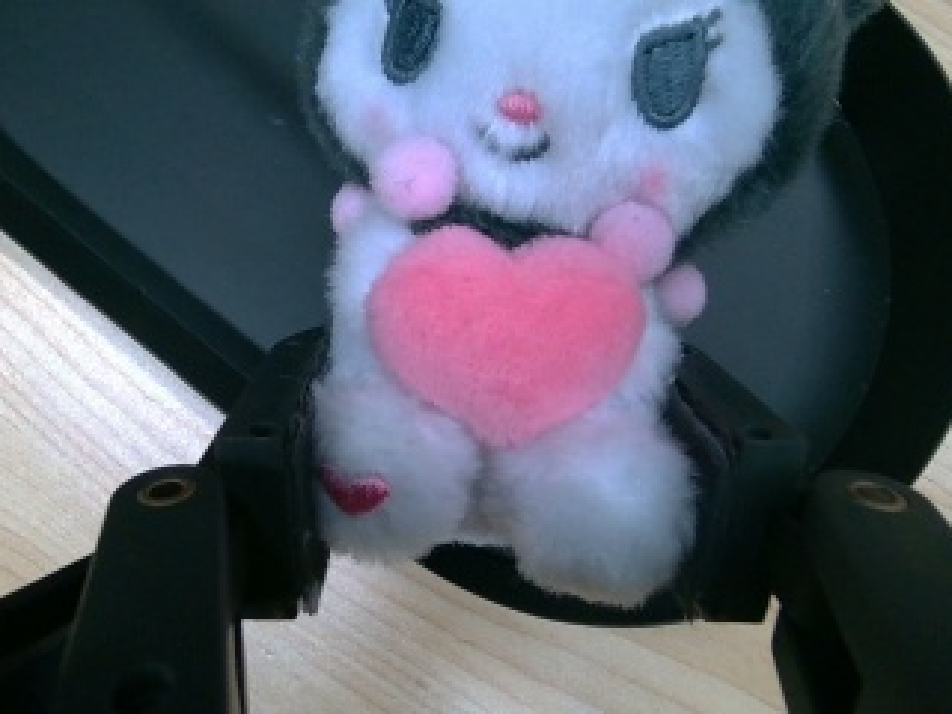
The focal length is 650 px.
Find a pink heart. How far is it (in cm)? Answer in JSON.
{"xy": [504, 325], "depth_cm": 6.4}
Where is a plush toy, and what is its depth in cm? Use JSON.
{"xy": [551, 132], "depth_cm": 6.3}
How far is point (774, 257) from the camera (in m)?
0.163
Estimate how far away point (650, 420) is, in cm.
7.6
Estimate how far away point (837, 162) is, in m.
0.160
